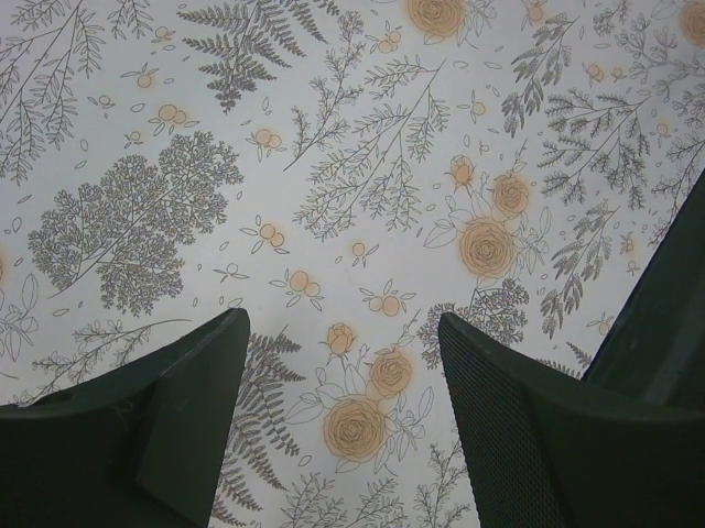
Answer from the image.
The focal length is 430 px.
**How far from the camera would you say the surface at <507, 262> is?**
29.4 centimetres

**How much distance separates the camera from the surface at <579, 134>?**
31.1 centimetres

**Tell me the distance from the camera to the surface at <361, 37>.**
28.9 centimetres

**distance from the surface at <251, 309> to the surface at <507, 262>?**
17.3 centimetres

**Determine the distance from the surface at <322, 360> to the surface at <579, 134>.**
24.4 centimetres

**what depth is the surface at <361, 295> at**
27.6 centimetres

**Please report the distance between the lens and the surface at <376, 481>.**
26.9 centimetres

**From where this photo was taken, how far away is the surface at <251, 309>?**
26.4 centimetres

